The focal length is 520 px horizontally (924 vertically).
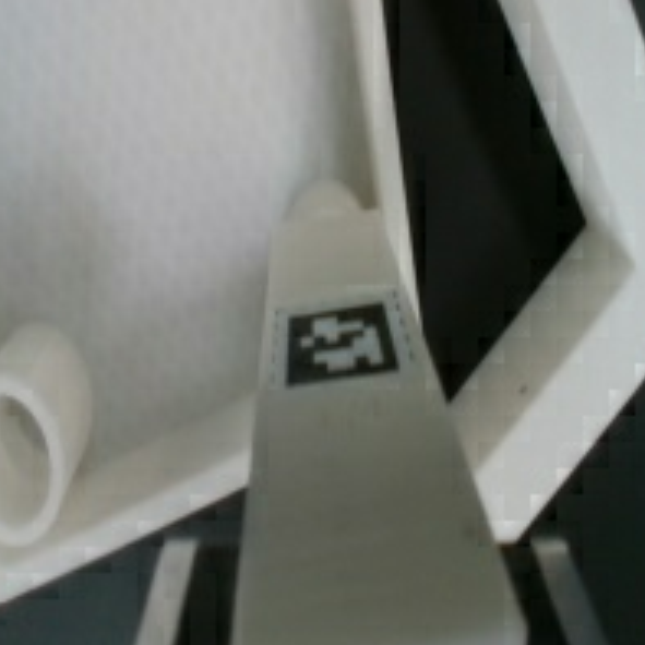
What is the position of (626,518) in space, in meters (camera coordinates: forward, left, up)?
(0.207, -0.122, -0.044)

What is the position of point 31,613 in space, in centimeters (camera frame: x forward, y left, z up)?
(20.6, 11.4, -6.4)

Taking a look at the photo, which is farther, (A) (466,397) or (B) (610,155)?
(A) (466,397)

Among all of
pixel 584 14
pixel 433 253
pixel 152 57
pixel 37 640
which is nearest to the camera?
pixel 584 14

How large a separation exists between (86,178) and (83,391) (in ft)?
0.136

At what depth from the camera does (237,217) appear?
0.174m

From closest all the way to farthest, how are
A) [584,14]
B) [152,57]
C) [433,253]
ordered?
[584,14]
[152,57]
[433,253]

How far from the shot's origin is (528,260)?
0.185m

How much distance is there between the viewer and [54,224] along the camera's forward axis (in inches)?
6.79

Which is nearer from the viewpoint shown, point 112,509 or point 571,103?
point 571,103

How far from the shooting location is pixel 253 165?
17.1 cm

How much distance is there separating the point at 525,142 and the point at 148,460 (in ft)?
0.477

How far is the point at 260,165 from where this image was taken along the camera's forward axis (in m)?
0.171

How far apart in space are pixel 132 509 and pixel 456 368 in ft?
0.385

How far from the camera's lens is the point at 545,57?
0.151 metres

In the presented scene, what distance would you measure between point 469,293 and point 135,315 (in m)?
0.118

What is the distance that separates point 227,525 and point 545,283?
12.8 centimetres

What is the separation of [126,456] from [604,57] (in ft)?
0.560

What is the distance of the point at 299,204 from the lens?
0.558 ft

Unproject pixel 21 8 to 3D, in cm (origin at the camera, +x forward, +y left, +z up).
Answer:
(15.9, 9.2, 5.4)

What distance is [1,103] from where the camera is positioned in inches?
6.47

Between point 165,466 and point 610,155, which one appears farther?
point 165,466

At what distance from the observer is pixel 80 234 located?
0.569 feet
